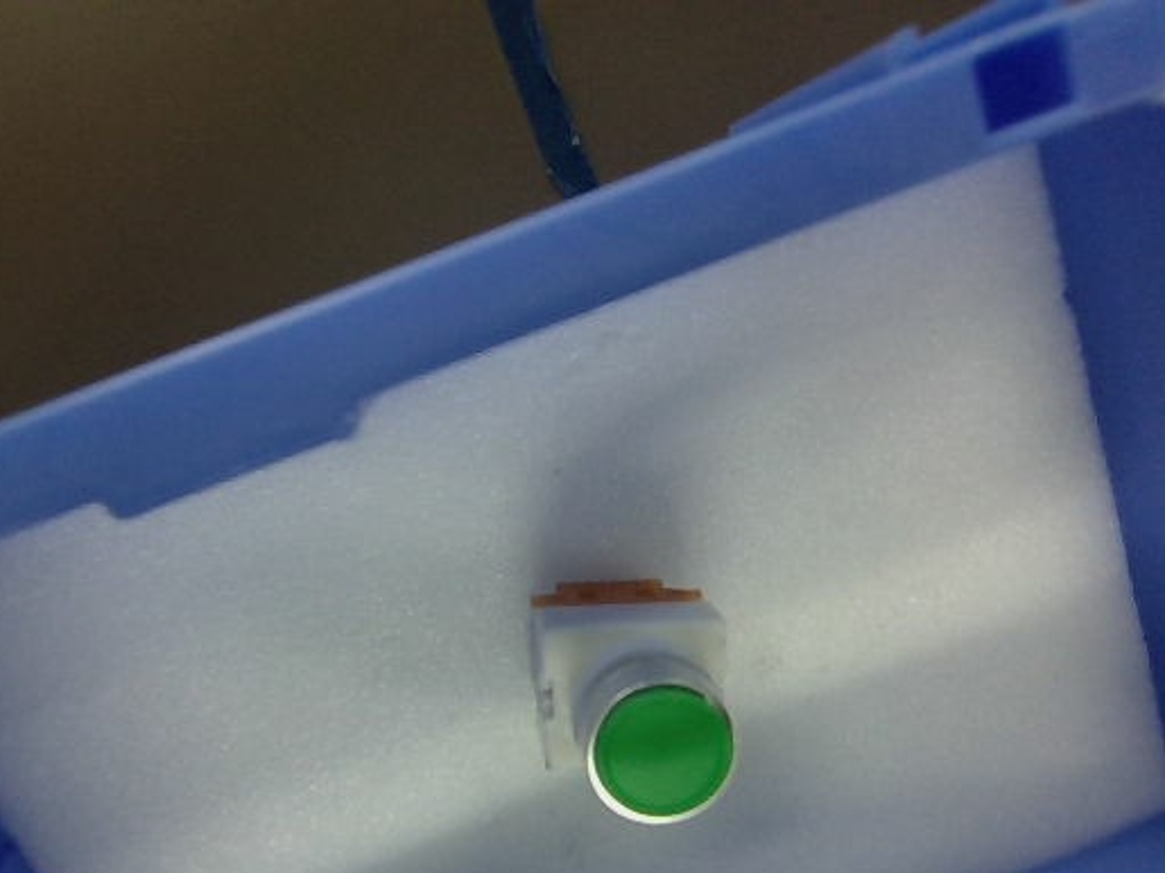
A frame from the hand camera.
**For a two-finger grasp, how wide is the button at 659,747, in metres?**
0.028

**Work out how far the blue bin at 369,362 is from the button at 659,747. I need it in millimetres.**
116

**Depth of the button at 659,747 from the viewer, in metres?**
0.205

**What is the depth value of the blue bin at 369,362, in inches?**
4.5

